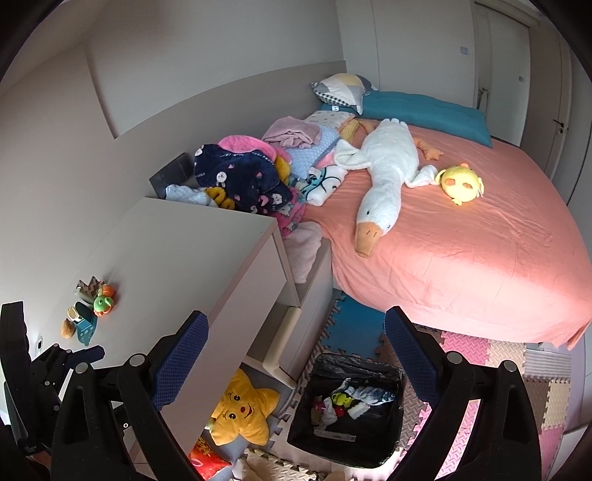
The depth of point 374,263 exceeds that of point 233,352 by 0.387 meters.
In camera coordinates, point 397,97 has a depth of 1.351 meters.
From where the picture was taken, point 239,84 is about 0.795 meters away.
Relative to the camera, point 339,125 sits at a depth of 1.216 meters.
